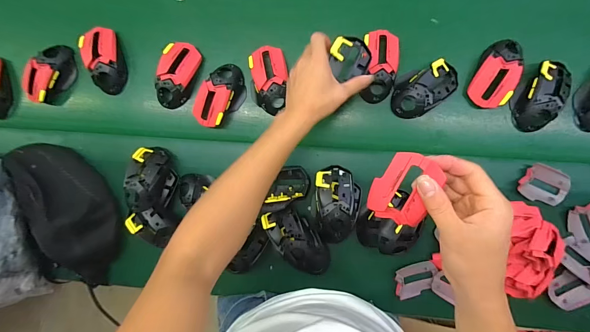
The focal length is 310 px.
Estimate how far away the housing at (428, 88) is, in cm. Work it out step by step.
Edges: (391, 110), (456, 70)
Physical size ≈ 12.9 cm
Size in the image = √((456 - 391)² + (110 - 70)²) = 76 px
Depth = focal length · physical size / size in the image = 310 · 12.9 / 76 = 52.6 cm
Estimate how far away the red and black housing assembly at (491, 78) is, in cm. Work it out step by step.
Edges: (513, 40), (482, 108)
Physical size ≈ 12.5 cm
Size in the image = √((513 - 482)² + (108 - 40)²) = 75 px
Depth = focal length · physical size / size in the image = 310 · 12.5 / 75 = 51.7 cm
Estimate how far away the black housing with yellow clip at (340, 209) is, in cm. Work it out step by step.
Edges: (336, 165), (336, 243)
Physical size ≈ 13.4 cm
Size in the image = 243 - 165 = 78 px
Depth = focal length · physical size / size in the image = 310 · 13.4 / 78 = 53.3 cm
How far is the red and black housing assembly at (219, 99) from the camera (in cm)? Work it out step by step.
Edges: (242, 71), (196, 120)
Physical size ≈ 12.1 cm
Size in the image = √((242 - 196)² + (120 - 71)²) = 67 px
Depth = focal length · physical size / size in the image = 310 · 12.1 / 67 = 56.0 cm
